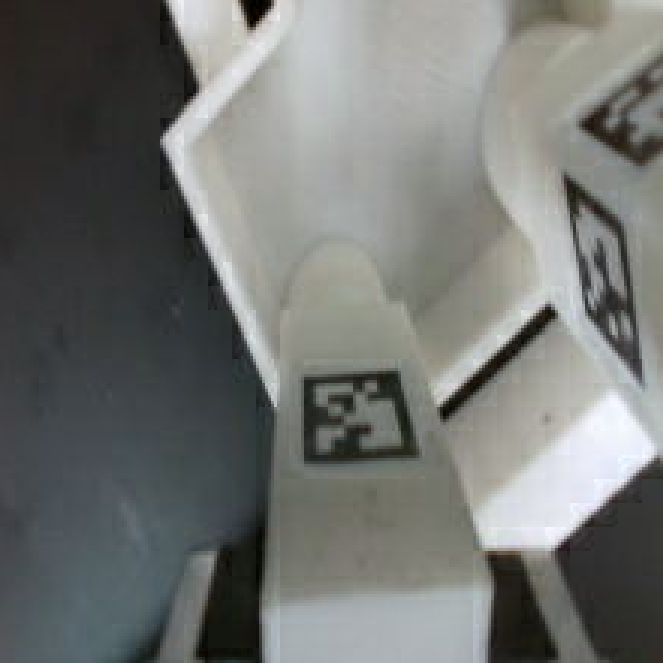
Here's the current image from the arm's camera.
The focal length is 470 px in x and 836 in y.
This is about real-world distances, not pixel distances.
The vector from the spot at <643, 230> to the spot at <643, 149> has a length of 1 centimetre.
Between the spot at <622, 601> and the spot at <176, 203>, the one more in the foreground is the spot at <176, 203>.
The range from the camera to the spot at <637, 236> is 7 centimetres.
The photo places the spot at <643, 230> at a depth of 7 centimetres.
